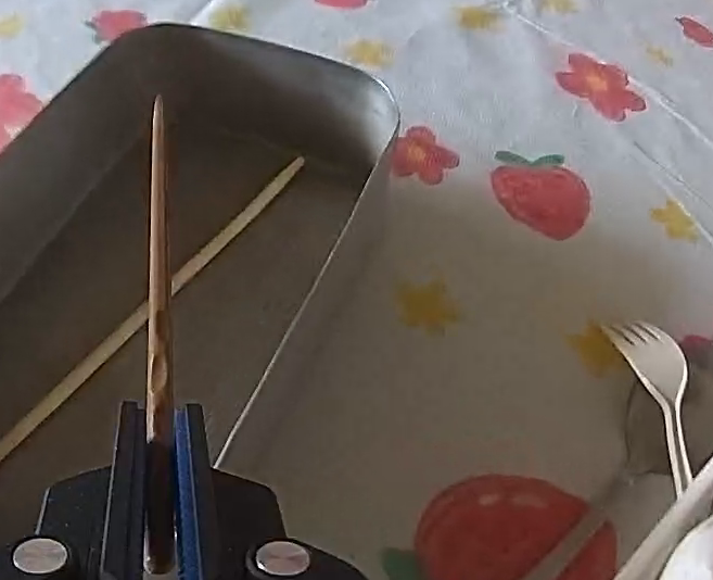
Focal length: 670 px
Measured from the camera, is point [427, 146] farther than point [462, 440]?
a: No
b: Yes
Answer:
b: Yes
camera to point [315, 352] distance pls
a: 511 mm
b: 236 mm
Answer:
b: 236 mm
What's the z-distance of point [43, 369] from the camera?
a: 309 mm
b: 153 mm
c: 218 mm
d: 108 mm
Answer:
c: 218 mm
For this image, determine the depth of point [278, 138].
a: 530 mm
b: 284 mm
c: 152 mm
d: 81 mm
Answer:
b: 284 mm
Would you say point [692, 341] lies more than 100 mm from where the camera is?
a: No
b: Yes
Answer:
b: Yes
